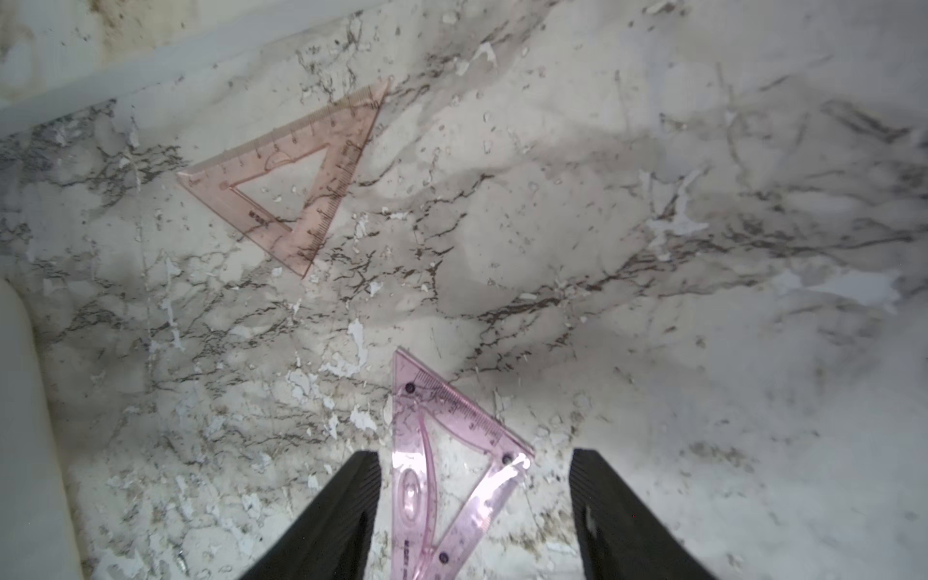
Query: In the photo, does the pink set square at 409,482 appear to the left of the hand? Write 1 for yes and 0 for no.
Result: 1
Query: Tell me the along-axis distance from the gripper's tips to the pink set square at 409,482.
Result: 1.0 in.
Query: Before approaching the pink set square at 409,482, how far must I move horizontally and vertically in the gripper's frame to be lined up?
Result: Left by 1.0 in and down by 1.7 in.
